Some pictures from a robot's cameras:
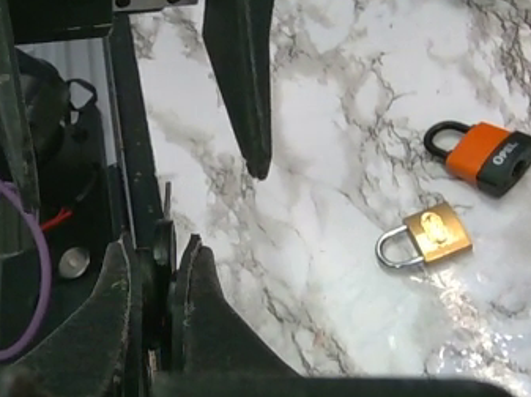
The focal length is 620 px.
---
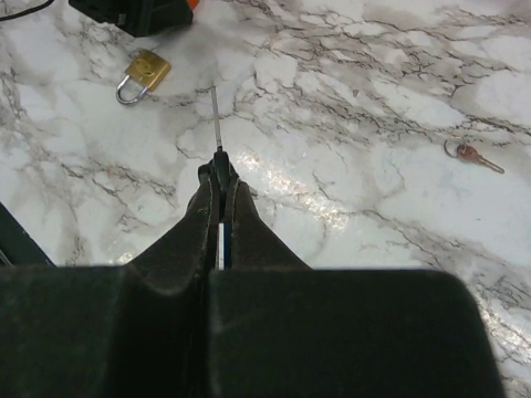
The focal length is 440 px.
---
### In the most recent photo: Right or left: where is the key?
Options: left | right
right

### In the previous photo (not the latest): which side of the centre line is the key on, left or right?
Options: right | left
left

